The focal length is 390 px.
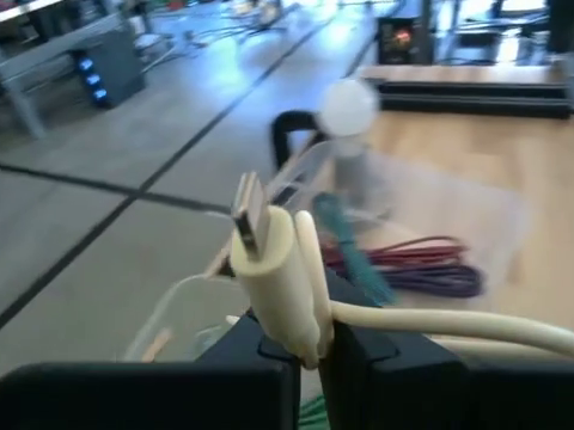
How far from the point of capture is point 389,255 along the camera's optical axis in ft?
1.187

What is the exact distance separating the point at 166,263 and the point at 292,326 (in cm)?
170.0

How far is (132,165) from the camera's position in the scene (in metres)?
2.404

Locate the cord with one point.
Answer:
(460, 325)

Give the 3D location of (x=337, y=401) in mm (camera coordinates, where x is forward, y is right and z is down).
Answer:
(77, 10, 37)

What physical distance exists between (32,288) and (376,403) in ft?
6.601

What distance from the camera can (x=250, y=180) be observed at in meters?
0.065

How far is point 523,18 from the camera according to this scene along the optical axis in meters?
2.630

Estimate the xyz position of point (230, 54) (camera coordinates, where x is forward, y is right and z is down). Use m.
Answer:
(3.915, -0.580, -1.629)

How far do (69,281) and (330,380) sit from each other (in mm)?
1892

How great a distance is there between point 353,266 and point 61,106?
3.906 metres

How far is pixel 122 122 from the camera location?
298.3 centimetres

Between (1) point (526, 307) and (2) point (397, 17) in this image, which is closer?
(1) point (526, 307)

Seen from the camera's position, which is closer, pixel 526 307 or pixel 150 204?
pixel 526 307

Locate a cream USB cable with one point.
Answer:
(281, 281)

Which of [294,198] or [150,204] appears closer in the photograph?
[294,198]

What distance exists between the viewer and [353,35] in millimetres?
3733

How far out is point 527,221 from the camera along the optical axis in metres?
0.409

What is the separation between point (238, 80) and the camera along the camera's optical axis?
3.276 m
